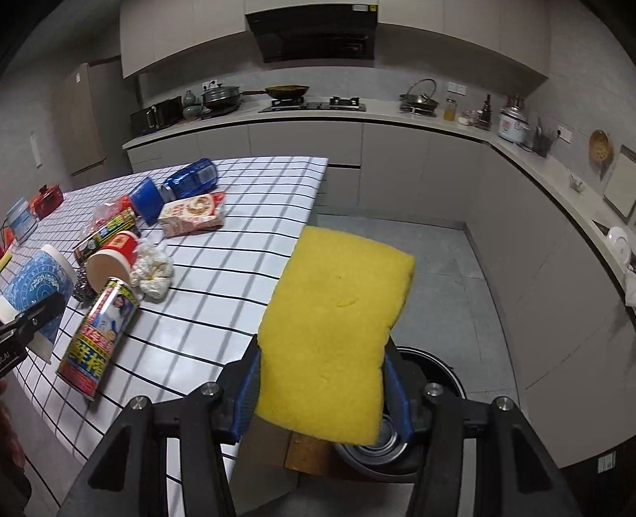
Of the yellow sponge at [338, 328] and the snack carton at [192, 213], the one in front from the camera's view is the yellow sponge.
Of the crumpled tissue at [152, 267] and point [367, 478], the one in front from the camera's view is the crumpled tissue at [152, 267].
Of the black round trash bin at [438, 372] and point [439, 220], the one in front from the camera's view is the black round trash bin at [438, 372].
Of point [201, 235] and the kitchen counter at [522, 165], the one in front from the camera's view is point [201, 235].
Of point [123, 177] and point [469, 418], the one in front from the camera's view is point [469, 418].
Of point [497, 253] and point [406, 432], the one in front from the camera's view is point [406, 432].
